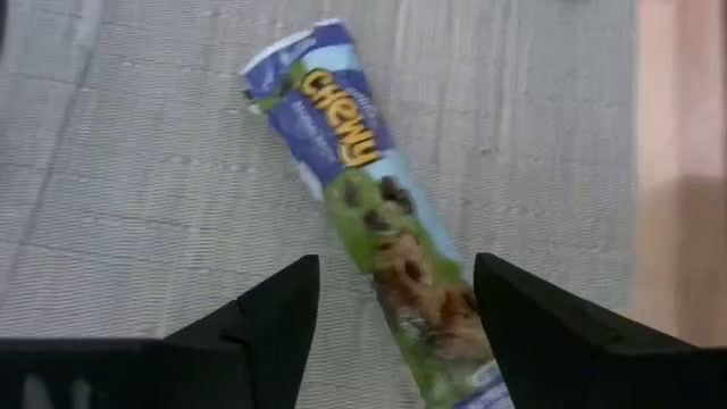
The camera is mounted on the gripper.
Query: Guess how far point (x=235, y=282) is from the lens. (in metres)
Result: 0.122 metres.
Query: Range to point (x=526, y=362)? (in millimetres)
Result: 78 millimetres.
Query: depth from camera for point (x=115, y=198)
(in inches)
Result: 4.9 inches.
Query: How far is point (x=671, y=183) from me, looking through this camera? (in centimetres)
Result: 13.9 centimetres.
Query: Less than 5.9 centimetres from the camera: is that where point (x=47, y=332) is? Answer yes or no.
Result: No.
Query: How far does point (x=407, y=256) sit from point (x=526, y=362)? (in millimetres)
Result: 43 millimetres.
